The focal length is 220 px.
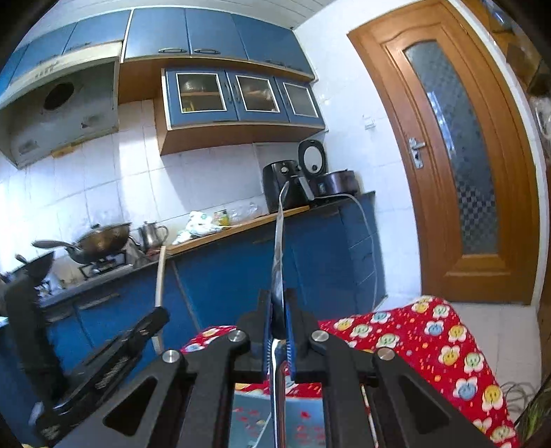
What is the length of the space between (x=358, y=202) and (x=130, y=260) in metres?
1.235

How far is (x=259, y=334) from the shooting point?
78 mm

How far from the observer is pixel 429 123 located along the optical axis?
87.9 cm

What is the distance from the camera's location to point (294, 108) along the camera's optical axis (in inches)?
50.36

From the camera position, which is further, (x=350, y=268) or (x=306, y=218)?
(x=350, y=268)

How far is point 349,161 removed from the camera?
55.16 inches

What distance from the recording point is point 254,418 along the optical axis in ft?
0.477

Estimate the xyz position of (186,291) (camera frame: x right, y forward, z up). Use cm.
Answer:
(-28.7, 62.5, -21.2)

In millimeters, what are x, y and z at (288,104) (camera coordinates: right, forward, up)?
(81, 1246, 781)

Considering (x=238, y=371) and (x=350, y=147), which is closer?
(x=238, y=371)

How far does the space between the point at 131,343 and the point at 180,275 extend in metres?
0.554

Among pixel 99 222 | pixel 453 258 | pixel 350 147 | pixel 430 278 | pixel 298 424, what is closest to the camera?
pixel 298 424

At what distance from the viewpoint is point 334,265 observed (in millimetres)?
1055

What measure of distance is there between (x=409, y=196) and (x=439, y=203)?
20.8 centimetres

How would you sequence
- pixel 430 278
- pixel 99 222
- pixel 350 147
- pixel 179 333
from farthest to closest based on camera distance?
pixel 350 147 → pixel 430 278 → pixel 99 222 → pixel 179 333

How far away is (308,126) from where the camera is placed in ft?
4.393

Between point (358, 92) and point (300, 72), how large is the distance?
17.20 inches

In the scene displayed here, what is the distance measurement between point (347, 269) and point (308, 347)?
1.129m

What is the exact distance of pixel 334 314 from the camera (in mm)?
1035

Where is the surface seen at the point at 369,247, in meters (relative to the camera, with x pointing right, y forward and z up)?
(0.593, 1.266, -0.144)

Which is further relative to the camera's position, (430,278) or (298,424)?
(430,278)

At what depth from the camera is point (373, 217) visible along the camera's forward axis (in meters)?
1.319

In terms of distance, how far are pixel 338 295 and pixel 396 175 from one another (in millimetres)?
808
